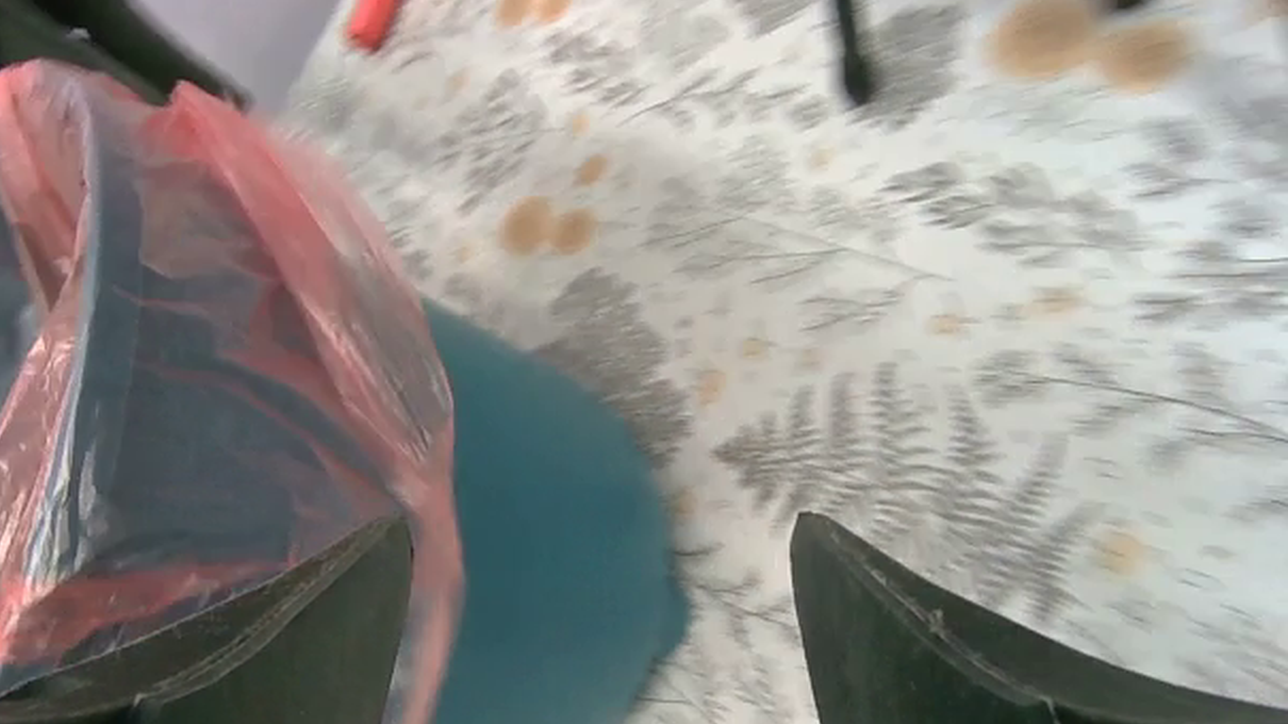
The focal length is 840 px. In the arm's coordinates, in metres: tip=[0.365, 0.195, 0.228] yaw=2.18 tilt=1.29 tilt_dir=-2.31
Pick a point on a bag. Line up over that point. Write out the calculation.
Bag: pixel (188, 386)
Going straight down, the gripper lands at: (958, 635)
Offset right in the image ≈ -0.085 m
Offset up in the image ≈ 0.037 m
Image right, in the arm's axes = (cos(yaw), sin(yaw)) = (cos(2.18), sin(2.18)) = (-0.572, 0.820)
Image up, in the arm's axes = (-sin(yaw), cos(yaw)) = (-0.820, -0.572)
Move = offset right × image right + offset up × image up = -0.085 × (-0.572, 0.820) + 0.037 × (-0.820, -0.572) = (0.018, -0.091) m
Goal = tip + move = (0.365, 0.195) + (0.018, -0.091) = (0.383, 0.104) m
Length of the move = √(0.018² + (-0.091)²) = 0.093 m
Lined up before moving (within 0.02 m)? 0.093 ≥ 0.02, so no
